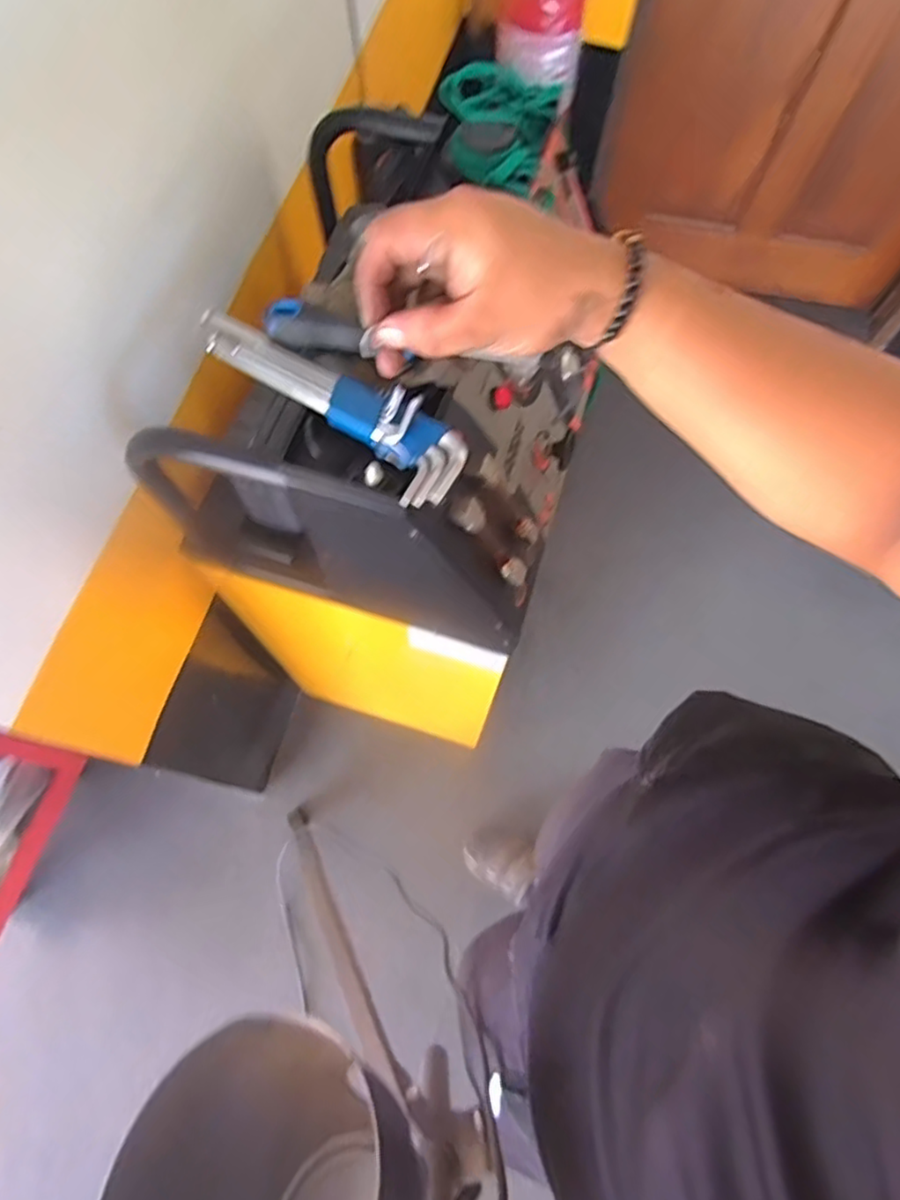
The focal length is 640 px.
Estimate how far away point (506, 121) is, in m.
0.544
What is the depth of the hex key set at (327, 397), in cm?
44.2
